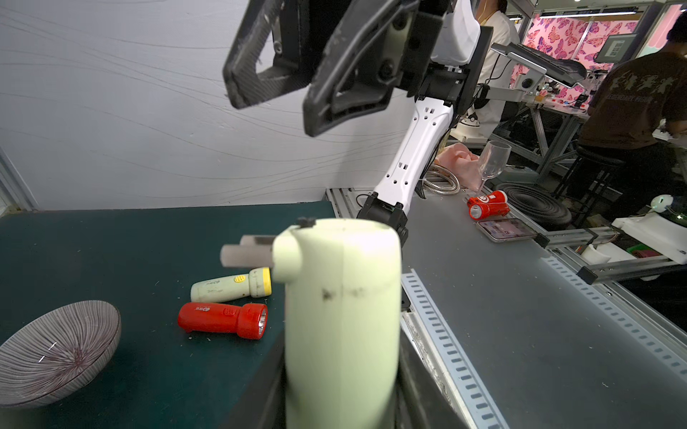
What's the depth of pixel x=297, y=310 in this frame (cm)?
6.9

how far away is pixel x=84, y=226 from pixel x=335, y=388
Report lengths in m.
0.698

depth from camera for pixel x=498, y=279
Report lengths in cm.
50.4

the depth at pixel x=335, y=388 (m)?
0.066

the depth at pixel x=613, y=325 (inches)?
17.3

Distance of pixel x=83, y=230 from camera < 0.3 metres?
Nope.

